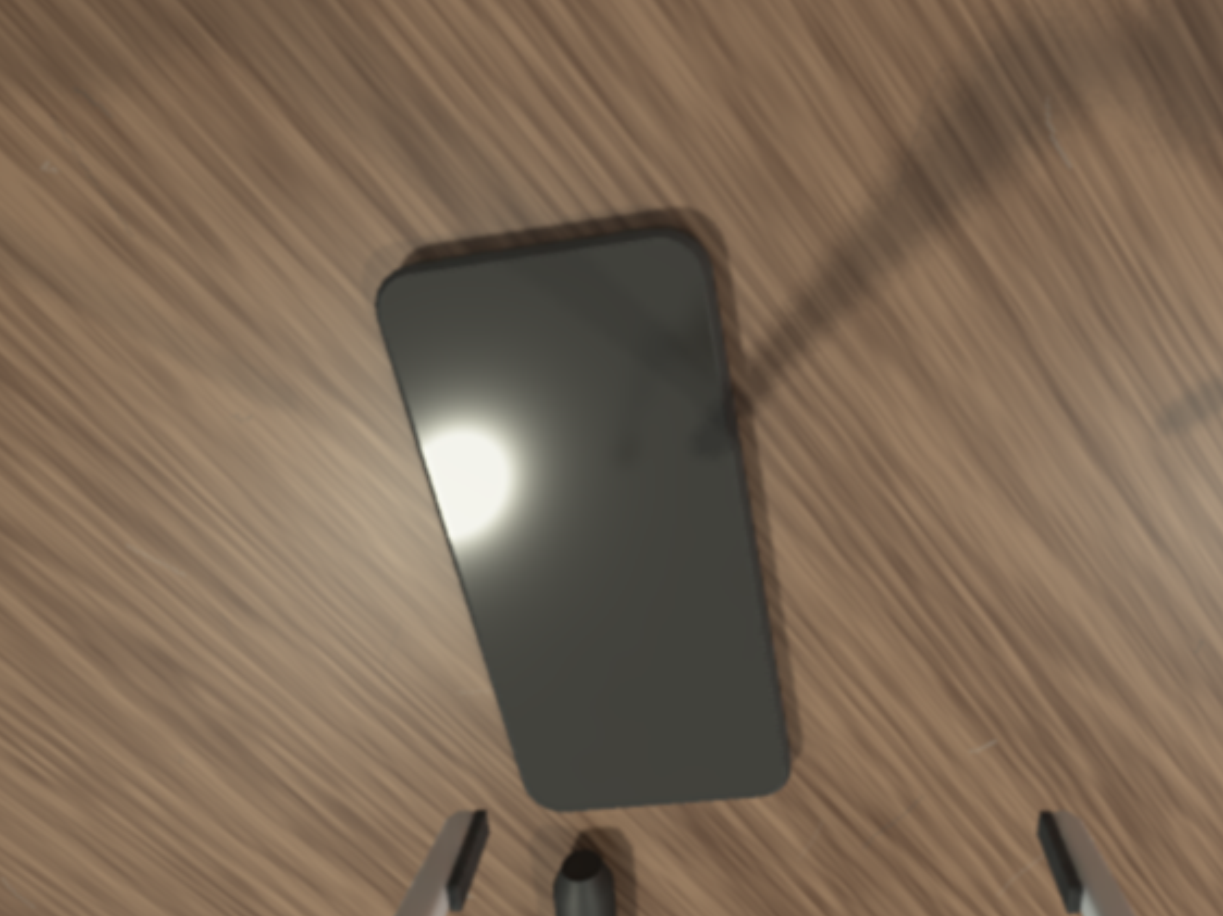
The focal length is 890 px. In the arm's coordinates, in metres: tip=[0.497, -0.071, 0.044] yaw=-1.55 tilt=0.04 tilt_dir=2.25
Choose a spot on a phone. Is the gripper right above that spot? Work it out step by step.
Phone: at (597, 512)
Going straight down, the gripper lands at: (768, 567)
Error right in the picture ≈ -0.038 m
Error up in the picture ≈ 0.019 m
Picture right, in the arm's axes = (cos(yaw), sin(yaw)) = (cos(-1.55), sin(-1.55)) = (0.021, -1.000)
Picture up, in the arm's axes = (-sin(yaw), cos(yaw)) = (1.000, 0.021)
Move = error right * picture right + error up * picture up = -0.038 * (0.021, -1.000) + 0.019 * (1.000, 0.021) = (0.018, 0.038) m
New position = tip + move = (0.497, -0.071) + (0.018, 0.038) = (0.515, -0.033) m
Distance to move = sqrt(0.018^2 + 0.038^2) = 0.042 m
Lined up (within 0.02 m)? 0.042 >= 0.02, so no
